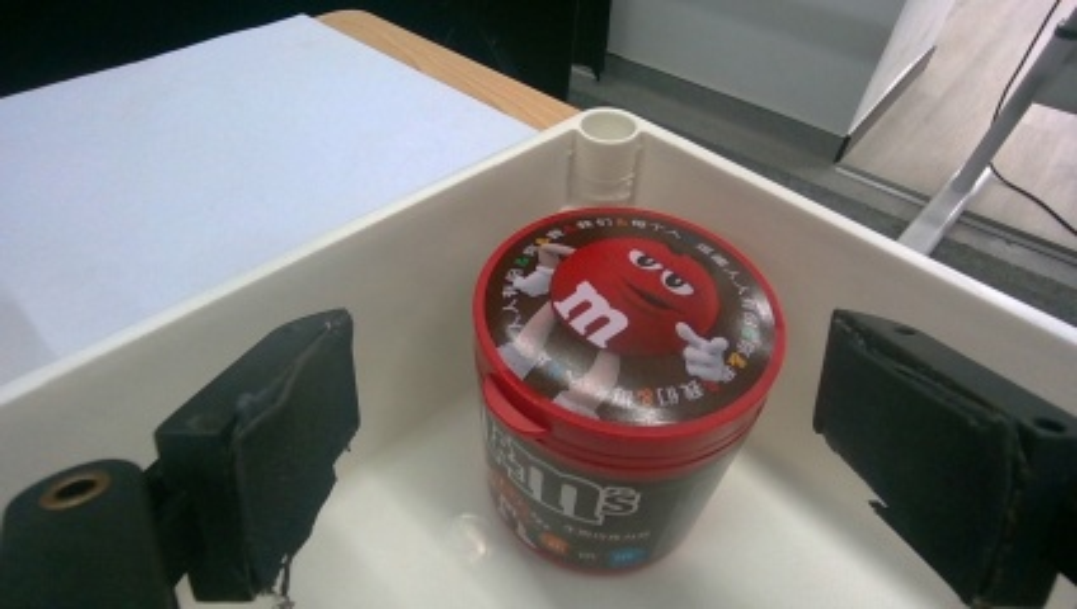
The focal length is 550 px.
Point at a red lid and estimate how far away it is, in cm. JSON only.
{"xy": [631, 326], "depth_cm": 10.7}
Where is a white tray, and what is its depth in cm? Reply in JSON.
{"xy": [791, 546], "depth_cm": 15.2}
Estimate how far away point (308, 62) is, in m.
0.364
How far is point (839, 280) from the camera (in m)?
0.129
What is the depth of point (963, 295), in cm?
11.1
